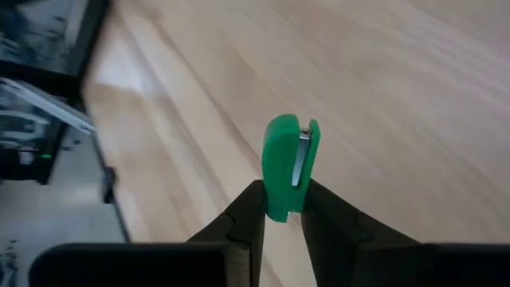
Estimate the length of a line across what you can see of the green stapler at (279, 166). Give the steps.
Real span ≈ 1.8 cm
Edges: (261, 162), (311, 174)
Span in the image = √((311 - 261)² + (174 - 162)²) = 51 px
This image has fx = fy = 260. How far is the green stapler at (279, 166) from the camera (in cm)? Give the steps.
Depth = focal length · real span / span in the image = 260 · 1.8 / 51 = 9.2 cm
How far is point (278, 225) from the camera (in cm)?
19.6
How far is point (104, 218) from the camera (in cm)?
39.9
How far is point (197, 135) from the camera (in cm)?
26.5
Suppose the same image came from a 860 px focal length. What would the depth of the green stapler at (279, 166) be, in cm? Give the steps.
Depth = focal length · real span / span in the image = 860 · 1.8 / 51 = 30.4 cm
